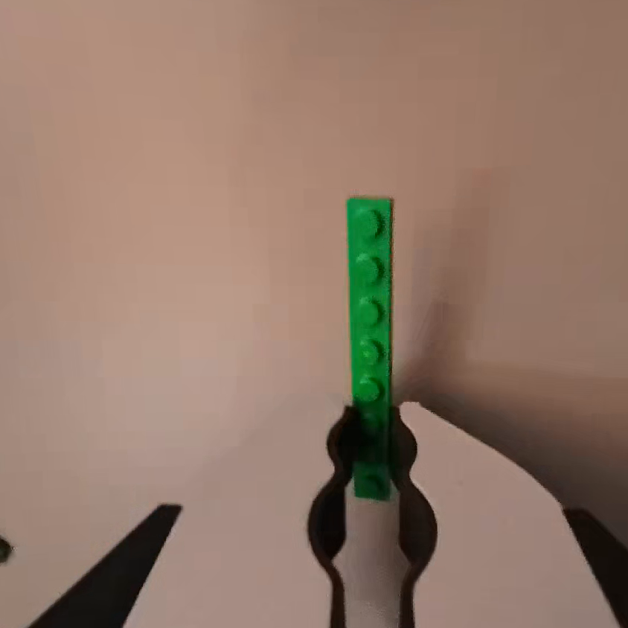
* **more remote of point 245,72 and point 407,456:** point 245,72
* **more remote of point 626,219 and point 621,571:** point 626,219
* **more remote of point 192,475 and the long thin green plate seen at 370,303:** point 192,475
* **more remote of point 143,570 and point 477,428:** point 477,428
* **measured distance the long thin green plate seen at 370,303 to point 626,219 (inches):** 2
